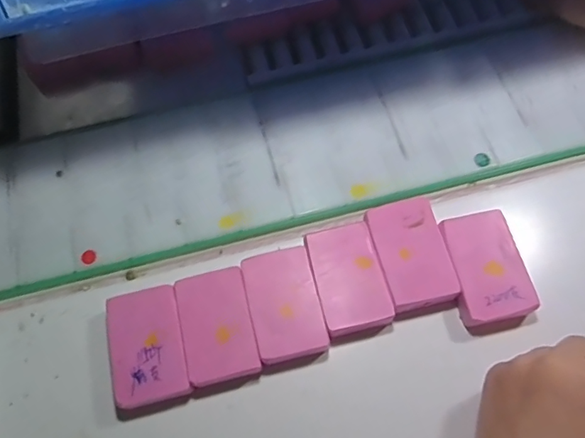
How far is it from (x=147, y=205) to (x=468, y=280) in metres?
0.225

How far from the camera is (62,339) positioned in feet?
1.047

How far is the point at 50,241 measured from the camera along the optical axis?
1.125 feet

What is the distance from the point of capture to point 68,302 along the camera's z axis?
33.2 cm

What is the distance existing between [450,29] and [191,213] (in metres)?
0.266

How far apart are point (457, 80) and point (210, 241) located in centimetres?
22.9

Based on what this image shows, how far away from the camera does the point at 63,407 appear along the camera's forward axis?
0.301 meters

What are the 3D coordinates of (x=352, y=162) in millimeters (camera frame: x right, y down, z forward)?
(44, -41, 359)

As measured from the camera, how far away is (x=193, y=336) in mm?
300

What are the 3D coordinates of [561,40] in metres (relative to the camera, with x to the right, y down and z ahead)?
(0.217, -0.144, 0.395)

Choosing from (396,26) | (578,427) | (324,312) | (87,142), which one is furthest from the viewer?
(396,26)

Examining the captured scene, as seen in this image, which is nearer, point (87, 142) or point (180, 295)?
point (180, 295)

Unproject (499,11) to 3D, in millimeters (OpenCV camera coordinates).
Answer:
(178, -177, 422)

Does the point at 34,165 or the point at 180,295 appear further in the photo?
the point at 34,165

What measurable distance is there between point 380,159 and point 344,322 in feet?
0.416

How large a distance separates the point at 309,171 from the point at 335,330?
0.392 ft

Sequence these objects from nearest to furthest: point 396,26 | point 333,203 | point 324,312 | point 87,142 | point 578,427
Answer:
point 578,427 < point 324,312 < point 333,203 < point 87,142 < point 396,26

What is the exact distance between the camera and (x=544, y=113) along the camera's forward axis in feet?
1.217

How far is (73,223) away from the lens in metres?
0.347

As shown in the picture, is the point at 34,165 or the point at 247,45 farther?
the point at 247,45

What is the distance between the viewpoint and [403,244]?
31.7cm

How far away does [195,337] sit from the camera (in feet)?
0.981

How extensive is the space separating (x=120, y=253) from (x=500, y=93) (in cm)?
30.7
